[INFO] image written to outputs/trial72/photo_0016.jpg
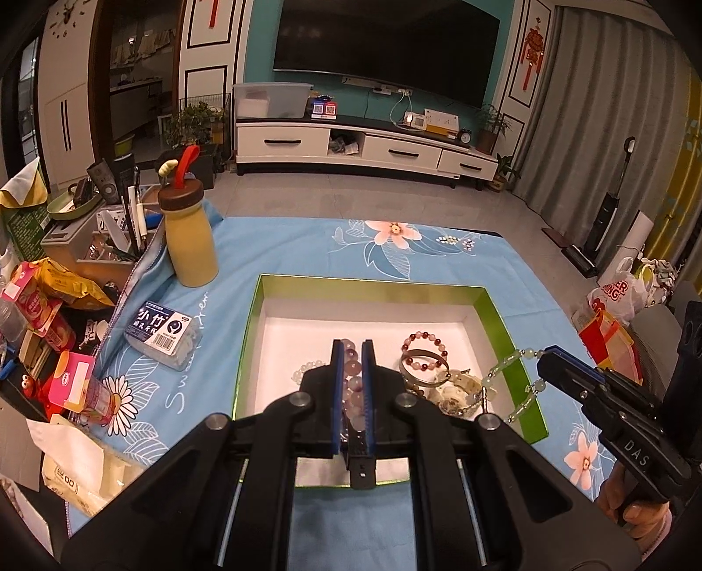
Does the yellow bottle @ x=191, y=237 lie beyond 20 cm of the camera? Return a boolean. True
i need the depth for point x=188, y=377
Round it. Roughly 24 cm.
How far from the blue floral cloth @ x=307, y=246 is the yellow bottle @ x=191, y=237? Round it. Just about 19 cm.
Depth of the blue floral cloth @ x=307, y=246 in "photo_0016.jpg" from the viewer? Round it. I'd estimate 44 cm.
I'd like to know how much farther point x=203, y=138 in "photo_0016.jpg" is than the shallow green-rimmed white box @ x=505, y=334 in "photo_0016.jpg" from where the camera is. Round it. It's 119 cm farther away.
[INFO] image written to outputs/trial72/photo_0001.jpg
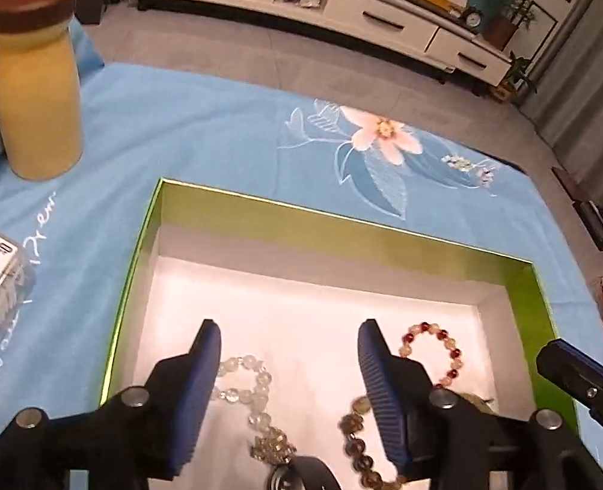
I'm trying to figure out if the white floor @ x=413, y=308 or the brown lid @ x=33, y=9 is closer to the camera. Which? That would be the brown lid.
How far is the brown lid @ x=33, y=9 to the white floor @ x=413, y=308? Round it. Straight line: 33 cm.
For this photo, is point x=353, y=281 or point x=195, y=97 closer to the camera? Point x=353, y=281 is closer to the camera.
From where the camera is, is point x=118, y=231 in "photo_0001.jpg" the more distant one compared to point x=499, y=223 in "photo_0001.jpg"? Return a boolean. False
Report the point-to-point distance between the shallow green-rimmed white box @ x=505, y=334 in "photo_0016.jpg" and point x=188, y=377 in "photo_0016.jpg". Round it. My estimate is 36 cm.
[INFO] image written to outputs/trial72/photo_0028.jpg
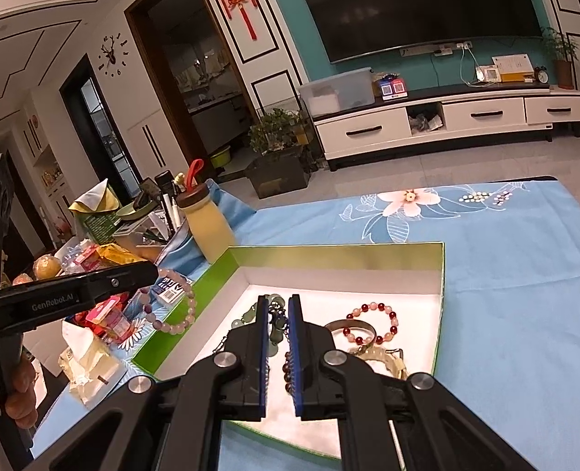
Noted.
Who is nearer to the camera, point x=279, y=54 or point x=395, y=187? Point x=395, y=187 is nearer.
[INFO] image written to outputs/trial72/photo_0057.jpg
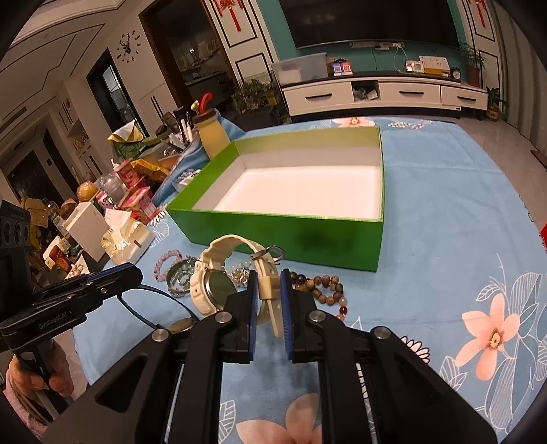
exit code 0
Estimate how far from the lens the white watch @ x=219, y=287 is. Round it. Maybe 13 cm.
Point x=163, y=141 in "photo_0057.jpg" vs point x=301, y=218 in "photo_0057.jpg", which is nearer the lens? Point x=301, y=218 in "photo_0057.jpg" sits closer.
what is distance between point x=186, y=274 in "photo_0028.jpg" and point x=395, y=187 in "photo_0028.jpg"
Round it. approx 128 cm
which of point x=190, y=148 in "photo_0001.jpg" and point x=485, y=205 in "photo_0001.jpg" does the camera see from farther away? Point x=485, y=205 in "photo_0001.jpg", by depth.
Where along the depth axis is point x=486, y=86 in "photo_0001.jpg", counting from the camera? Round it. Approximately 203 cm.
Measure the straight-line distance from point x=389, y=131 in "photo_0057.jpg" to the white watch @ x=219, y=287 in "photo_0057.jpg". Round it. Around 47 cm, point to point.
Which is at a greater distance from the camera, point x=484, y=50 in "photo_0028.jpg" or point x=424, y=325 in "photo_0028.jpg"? Point x=484, y=50 in "photo_0028.jpg" is further.
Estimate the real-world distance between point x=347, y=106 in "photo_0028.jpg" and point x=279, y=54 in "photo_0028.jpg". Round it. Looks like 70 cm.
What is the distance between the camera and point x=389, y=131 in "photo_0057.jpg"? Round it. I'd estimate 40 cm.
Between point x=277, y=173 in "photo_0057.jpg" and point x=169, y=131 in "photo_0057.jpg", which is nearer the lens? Point x=277, y=173 in "photo_0057.jpg", it seems.
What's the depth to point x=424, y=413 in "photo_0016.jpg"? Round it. About 7 cm from the camera.
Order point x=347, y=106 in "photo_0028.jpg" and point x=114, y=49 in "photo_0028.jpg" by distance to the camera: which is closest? Going with point x=347, y=106 in "photo_0028.jpg".
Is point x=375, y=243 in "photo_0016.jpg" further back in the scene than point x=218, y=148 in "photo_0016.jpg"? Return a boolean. False
